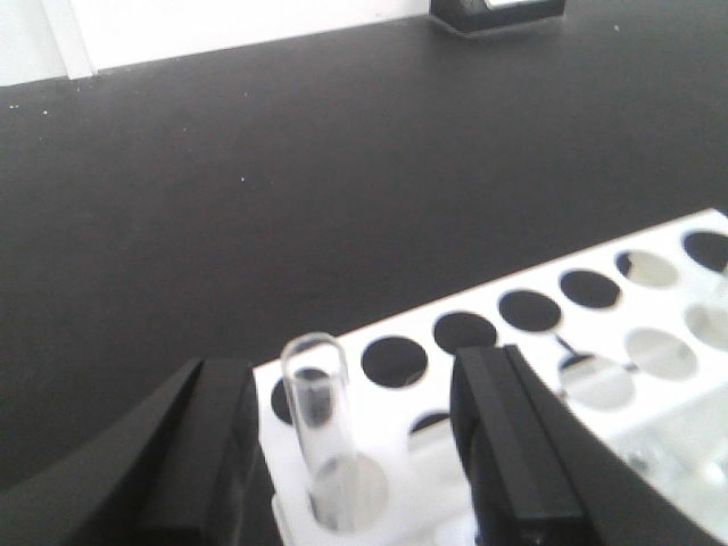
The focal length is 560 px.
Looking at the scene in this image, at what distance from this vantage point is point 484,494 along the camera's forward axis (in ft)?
0.289

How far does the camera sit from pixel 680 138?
0.485 metres

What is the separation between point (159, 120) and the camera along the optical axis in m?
0.530

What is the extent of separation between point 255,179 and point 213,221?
6.0 cm

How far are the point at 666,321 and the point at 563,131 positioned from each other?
12.94 inches

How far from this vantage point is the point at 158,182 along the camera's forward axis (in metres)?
0.452

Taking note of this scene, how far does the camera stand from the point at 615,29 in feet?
2.221

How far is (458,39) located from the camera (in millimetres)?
669

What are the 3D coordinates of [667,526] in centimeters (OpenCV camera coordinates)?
(3.8, 3.3, 6.7)

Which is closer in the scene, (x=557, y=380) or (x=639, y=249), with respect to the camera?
(x=557, y=380)

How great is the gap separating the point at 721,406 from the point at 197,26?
1.970 ft

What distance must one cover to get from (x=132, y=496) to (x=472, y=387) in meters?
0.058

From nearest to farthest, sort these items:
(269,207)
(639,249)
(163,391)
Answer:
(163,391)
(639,249)
(269,207)

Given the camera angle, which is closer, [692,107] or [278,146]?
[278,146]

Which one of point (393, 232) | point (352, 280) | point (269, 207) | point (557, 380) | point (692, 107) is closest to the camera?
point (557, 380)

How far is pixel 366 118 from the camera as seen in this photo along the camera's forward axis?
52.6 centimetres

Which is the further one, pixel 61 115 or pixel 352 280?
pixel 61 115

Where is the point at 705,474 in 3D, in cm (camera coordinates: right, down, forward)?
(15.6, 10.0, 24.9)

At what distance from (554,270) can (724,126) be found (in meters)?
0.383

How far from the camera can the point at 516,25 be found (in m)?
0.692

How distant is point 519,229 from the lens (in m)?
0.397

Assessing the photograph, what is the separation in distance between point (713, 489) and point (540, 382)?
0.673 feet

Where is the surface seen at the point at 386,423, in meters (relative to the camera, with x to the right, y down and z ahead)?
(0.011, 0.055, 0.176)
